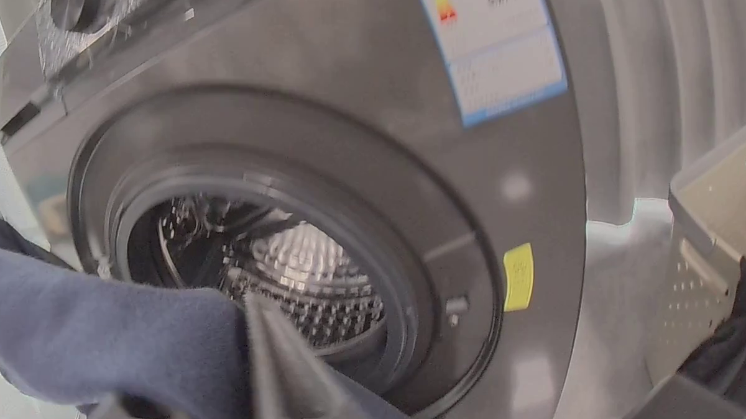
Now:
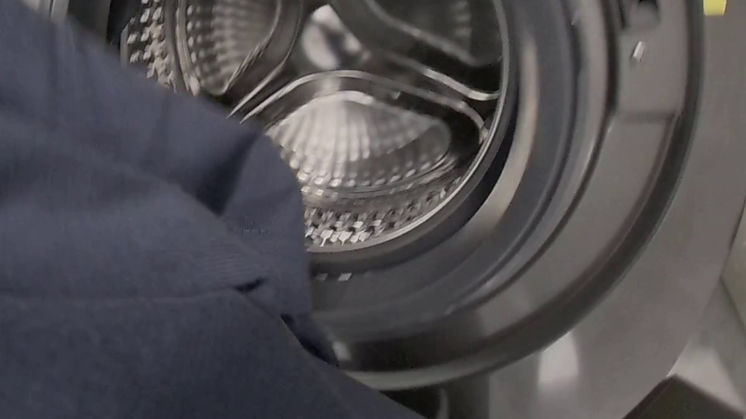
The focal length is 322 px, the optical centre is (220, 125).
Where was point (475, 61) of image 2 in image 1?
hidden
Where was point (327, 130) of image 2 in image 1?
[306, 246]
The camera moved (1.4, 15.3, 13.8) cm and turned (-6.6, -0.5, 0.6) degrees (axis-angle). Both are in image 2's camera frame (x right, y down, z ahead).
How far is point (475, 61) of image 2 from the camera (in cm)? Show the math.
Match in image 1: hidden, so can't triangulate
Depth by eye ≈ 33.3 cm
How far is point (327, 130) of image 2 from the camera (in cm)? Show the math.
Match in image 1: (306, 246)
Lens distortion: too large to triangulate
Depth by eye ≈ 45.8 cm
